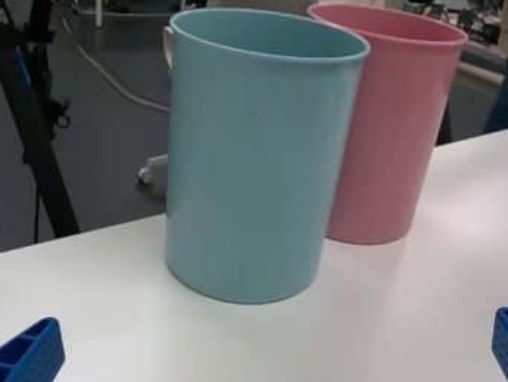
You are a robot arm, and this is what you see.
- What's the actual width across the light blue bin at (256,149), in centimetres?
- Approximately 12.8 centimetres.
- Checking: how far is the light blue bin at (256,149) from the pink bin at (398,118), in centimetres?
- Approximately 16.5 centimetres.
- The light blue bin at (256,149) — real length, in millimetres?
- Approximately 245 millimetres.
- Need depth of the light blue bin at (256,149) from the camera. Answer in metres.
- Approximately 0.395 metres.
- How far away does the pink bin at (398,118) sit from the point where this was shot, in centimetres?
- Approximately 50.5 centimetres.
